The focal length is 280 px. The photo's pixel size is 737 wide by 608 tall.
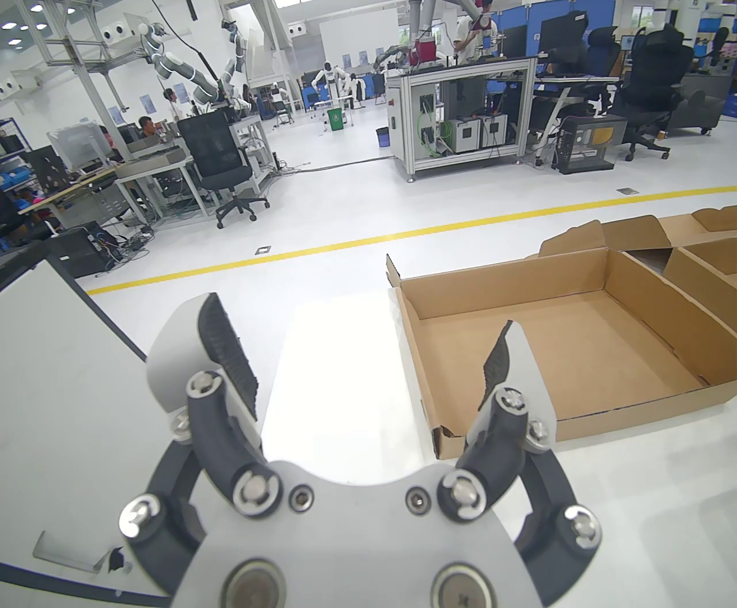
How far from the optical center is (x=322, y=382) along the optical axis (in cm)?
36.9

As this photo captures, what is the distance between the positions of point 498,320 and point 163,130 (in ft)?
17.456

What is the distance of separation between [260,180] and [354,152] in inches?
62.62

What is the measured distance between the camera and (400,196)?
2.658 meters

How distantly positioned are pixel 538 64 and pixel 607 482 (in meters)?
3.673

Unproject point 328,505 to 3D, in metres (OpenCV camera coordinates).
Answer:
(-0.007, 0.043, 0.058)

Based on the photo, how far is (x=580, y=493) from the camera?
22.5 centimetres

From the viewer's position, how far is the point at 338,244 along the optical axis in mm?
2121

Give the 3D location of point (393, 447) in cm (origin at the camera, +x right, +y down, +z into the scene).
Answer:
(3.6, 14.7, 28.8)

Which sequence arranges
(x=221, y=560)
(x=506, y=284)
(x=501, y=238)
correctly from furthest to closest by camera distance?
(x=501, y=238)
(x=506, y=284)
(x=221, y=560)

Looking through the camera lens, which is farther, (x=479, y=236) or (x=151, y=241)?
(x=151, y=241)

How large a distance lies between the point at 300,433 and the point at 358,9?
749.6 cm

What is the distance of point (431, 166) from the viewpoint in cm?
288.1

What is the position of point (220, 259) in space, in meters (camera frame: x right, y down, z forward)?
(-1.169, -0.412, 2.302)

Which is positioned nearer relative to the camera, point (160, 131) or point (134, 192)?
point (134, 192)

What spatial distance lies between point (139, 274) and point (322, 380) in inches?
109.15

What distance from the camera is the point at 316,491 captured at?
0.060 m

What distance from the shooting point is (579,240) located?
1.445 feet

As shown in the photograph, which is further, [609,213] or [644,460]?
[609,213]

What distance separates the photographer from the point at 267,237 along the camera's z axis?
2.461 meters

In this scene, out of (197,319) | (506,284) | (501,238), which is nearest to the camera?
(197,319)

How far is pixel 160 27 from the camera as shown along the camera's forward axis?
106.42 inches

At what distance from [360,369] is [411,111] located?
299.7 centimetres
